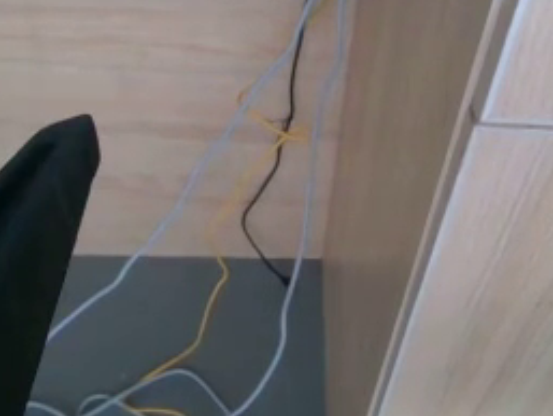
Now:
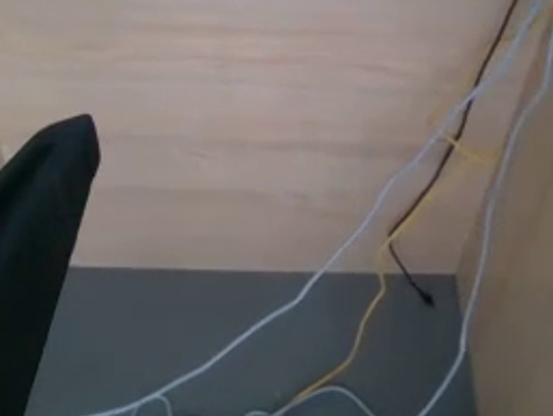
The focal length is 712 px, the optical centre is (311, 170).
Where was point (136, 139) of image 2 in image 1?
out of view
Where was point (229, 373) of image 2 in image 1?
[75, 355]
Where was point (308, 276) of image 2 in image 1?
[169, 260]
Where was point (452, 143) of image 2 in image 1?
[279, 125]
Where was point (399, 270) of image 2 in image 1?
[253, 255]
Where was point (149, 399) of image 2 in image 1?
out of view
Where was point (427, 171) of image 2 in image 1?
[266, 153]
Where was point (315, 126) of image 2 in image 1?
[143, 106]
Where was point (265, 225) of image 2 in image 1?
[118, 208]
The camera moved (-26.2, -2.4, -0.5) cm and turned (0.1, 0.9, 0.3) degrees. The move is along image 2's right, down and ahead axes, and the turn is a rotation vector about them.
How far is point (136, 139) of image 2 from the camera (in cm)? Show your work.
Match in image 1: out of view, so can't triangulate
Depth by eye ≈ 103.8 cm
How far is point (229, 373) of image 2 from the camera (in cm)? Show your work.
Match in image 1: (75, 355)
Lens distortion: small
With the camera's turn undone = (75, 355) rotated by (-0.1, -0.9, -0.3) degrees = (63, 359)
Disparity in x = 63 - 229 = -166 px
Pixels from centre = 63 - 311 = -248 px
Depth = (focal length · move right - pixels from centre · move ahead) / disparity = (712 · (-26.2) - (-248) · (-0.5)) / (-166) = (-18654.4 - 124) / (-166) = -18778.4 / (-166) = 113.1 cm
